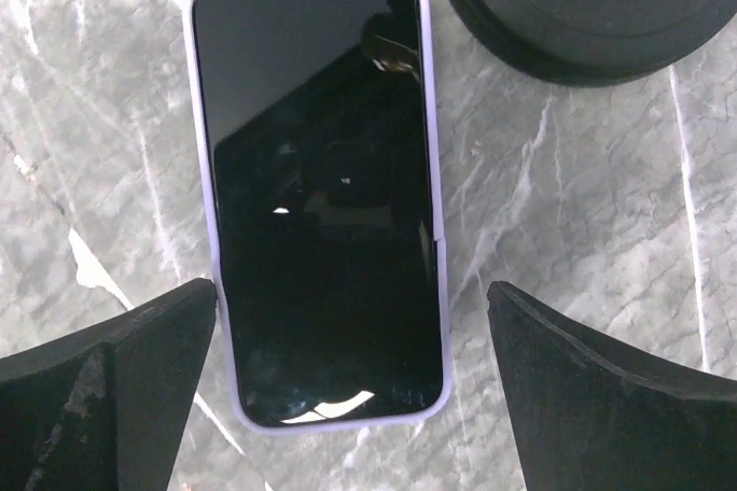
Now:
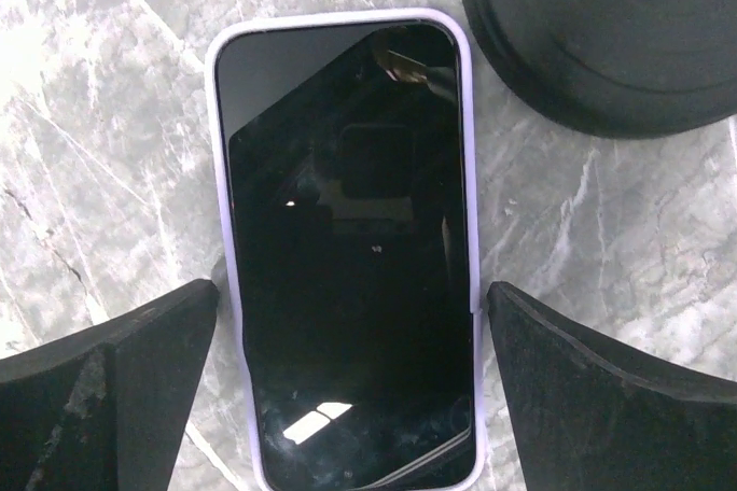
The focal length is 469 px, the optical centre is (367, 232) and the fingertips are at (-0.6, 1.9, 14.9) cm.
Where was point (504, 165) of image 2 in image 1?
[470, 109]
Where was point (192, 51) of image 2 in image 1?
out of view
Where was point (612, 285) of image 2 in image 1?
[569, 223]
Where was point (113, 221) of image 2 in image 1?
[98, 156]
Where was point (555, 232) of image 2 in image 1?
[517, 172]
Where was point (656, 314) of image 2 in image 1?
[609, 251]
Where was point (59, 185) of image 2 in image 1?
[45, 121]
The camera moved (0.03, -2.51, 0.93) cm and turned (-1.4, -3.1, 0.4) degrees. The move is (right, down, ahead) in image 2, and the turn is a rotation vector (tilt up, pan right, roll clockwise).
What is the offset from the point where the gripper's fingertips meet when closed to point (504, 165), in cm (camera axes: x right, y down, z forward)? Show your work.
In image 1: (470, 109)
Lens distortion: small
Without the rotation = (470, 109) rotated by (1.4, 3.1, -0.4) degrees = (497, 94)
Shift in y = 94 - 165 = -71 px
Pixels from centre = 94 - 232 = -138 px
Depth = (focal length * move down - pixels from centre * move ahead) / shift = (469 * (-2.51) - (-138) * 0.93) / (-71) = (-1177.19 - (-128.34)) / (-71) = -1048.85 / (-71) = 14.8 cm
Right of the camera = (x - centre x) * depth / focal length = (504 - 367) * 14.8 / 469 = 4.3 cm
Down from the camera = (y - centre y) * depth / focal length = (165 - 232) * 14.8 / 469 = -2.1 cm
From the fingertips = (right, down, depth) - fingertips = (4.3, -2.1, 14.8) - (-0.6, 1.9, 14.9) = (4.9, -4.0, -0.1) cm
Between the fingers? no
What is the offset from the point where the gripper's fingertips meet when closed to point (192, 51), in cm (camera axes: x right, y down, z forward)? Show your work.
In image 1: out of view, so can't triangulate
Estimated depth ~ 14.3 cm
Right of the camera = (x - centre x) * depth / focal length = (192 - 367) * 14.3 / 469 = -5.3 cm
Down from the camera = (y - centre y) * depth / focal length = (51 - 232) * 14.3 / 469 = -5.5 cm
From the fingertips = (right, down, depth) - fingertips = (-5.3, -5.5, 14.3) - (-0.6, 1.9, 14.9) = (-4.7, -7.4, -0.6) cm
Between the fingers? no
